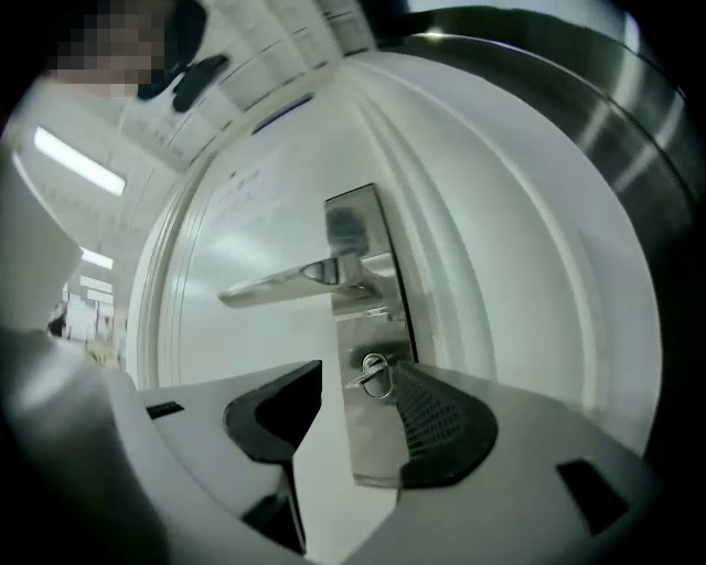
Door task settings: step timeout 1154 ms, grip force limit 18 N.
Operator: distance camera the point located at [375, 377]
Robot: 127 millimeters
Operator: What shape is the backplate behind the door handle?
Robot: It is a tall, narrow rectangle.
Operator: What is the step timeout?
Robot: 1154 ms
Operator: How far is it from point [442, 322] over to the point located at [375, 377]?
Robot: 71 millimeters
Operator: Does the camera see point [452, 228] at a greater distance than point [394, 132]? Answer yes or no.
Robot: No
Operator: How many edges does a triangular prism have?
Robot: A triangular prism has nine edges.
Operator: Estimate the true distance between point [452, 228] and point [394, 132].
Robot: 153 millimeters
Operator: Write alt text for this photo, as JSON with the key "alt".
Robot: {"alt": "Fisheye view of a gripper's two open jaws in front of a white door with a metal lever handle"}
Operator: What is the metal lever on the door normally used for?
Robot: Opening the door
